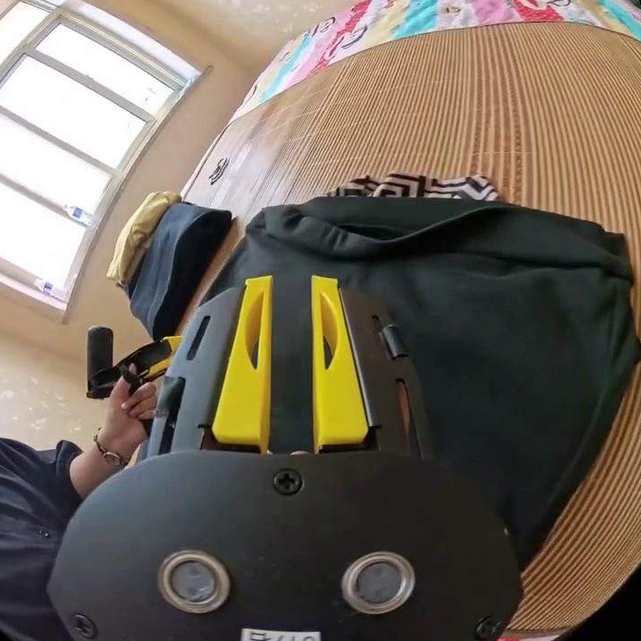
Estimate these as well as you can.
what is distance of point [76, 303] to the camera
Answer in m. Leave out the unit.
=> 1.063
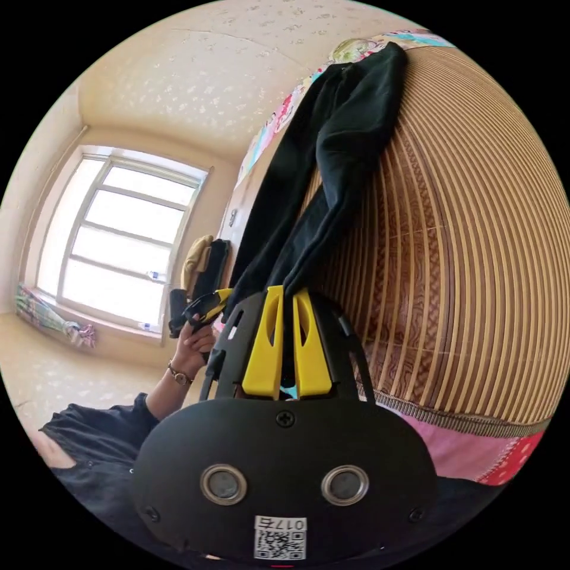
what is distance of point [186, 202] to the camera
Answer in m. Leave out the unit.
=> 1.563
